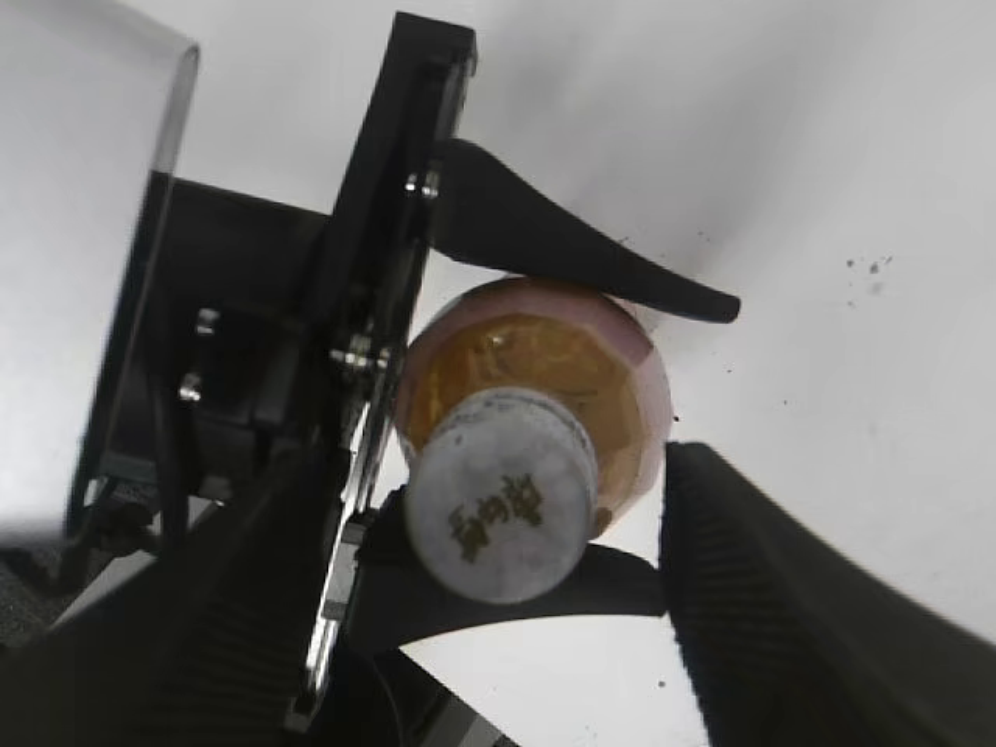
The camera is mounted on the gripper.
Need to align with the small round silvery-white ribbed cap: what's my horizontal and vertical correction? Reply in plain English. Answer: Slide 1 mm right and 7 mm up.
